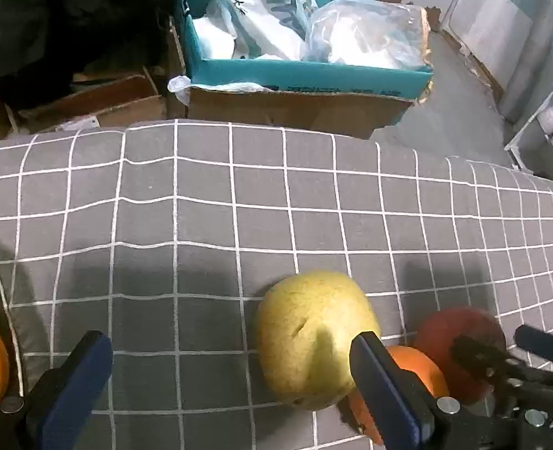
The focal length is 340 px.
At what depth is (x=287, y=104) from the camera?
0.419m

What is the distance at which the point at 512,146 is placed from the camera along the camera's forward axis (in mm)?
1048

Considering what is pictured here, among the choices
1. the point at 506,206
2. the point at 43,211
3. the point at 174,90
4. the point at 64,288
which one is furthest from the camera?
the point at 174,90

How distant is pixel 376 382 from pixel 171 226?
15.1cm

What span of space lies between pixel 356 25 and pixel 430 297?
37.3 centimetres

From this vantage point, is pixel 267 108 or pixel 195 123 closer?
pixel 195 123

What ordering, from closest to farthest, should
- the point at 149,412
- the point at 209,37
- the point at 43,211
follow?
1. the point at 149,412
2. the point at 43,211
3. the point at 209,37

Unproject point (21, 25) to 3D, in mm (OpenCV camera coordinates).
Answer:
(-308, -263, 285)

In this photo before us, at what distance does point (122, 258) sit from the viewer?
0.598ft

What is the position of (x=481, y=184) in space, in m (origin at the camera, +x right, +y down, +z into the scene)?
(0.212, -0.043, 0.303)

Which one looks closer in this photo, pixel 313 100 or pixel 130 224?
pixel 130 224

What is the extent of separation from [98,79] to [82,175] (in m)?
0.535

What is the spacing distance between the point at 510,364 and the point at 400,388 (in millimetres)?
97

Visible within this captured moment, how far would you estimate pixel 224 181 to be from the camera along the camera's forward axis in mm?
231

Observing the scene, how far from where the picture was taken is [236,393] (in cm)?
17.0

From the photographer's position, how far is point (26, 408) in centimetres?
5.5

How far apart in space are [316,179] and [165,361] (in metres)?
0.167

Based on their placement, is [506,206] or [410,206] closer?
[410,206]

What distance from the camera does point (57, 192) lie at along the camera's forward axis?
199 mm

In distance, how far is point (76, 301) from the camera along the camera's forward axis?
0.167m

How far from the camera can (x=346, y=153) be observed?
264 mm

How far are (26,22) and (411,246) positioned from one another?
1.651ft

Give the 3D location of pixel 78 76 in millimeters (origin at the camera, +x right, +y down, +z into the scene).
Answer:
(-413, -328, 593)
